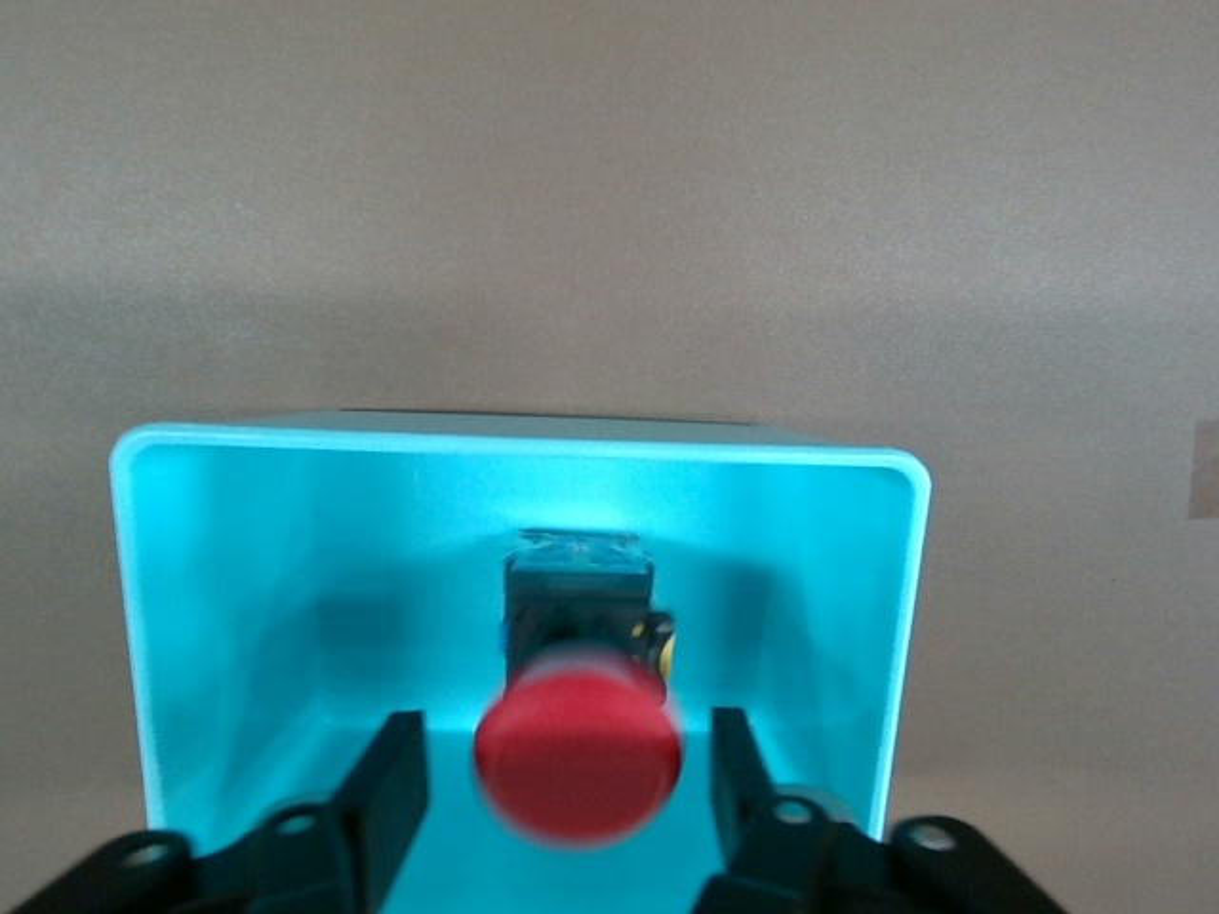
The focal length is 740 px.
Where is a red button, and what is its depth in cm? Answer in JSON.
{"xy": [578, 751], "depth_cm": 12.6}
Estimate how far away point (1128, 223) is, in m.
0.20
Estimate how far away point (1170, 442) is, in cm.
20.9
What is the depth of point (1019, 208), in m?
0.19
